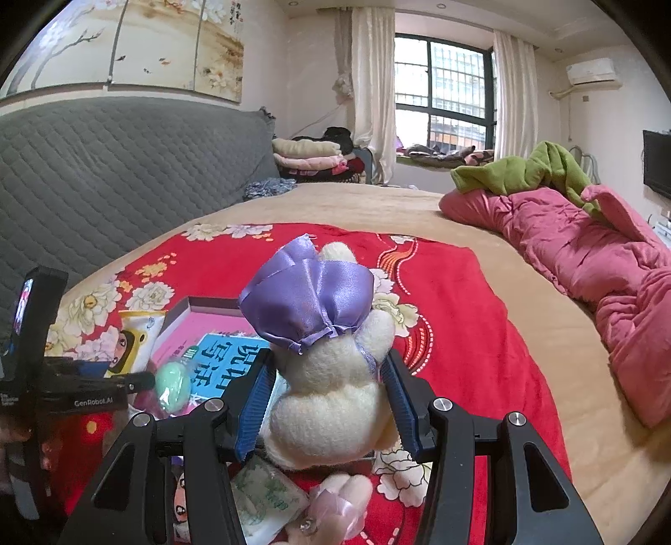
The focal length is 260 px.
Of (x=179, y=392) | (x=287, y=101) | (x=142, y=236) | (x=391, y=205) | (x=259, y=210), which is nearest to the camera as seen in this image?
(x=179, y=392)

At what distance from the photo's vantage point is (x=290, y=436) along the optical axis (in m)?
0.09

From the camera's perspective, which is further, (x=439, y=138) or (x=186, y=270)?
(x=439, y=138)

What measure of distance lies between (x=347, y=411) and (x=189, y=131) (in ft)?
4.00

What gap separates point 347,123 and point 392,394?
9.588 feet

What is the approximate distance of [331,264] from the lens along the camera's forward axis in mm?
110

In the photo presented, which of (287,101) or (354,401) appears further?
(287,101)

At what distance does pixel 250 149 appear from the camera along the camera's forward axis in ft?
4.49

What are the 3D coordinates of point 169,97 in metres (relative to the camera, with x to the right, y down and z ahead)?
(-0.821, -0.968, 0.850)

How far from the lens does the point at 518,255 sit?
650 millimetres

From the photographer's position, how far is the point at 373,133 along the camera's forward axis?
2.26 meters

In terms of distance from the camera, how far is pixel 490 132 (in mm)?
2580

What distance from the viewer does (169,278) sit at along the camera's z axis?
18.37 inches

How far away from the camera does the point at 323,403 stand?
0.315 feet

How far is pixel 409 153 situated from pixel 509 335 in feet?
9.25

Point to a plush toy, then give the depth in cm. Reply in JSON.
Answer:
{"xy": [331, 403], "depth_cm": 9.6}

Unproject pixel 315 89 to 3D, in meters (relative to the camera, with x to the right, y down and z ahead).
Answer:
(-0.165, -2.143, 2.208)

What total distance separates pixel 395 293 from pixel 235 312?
10.36 inches
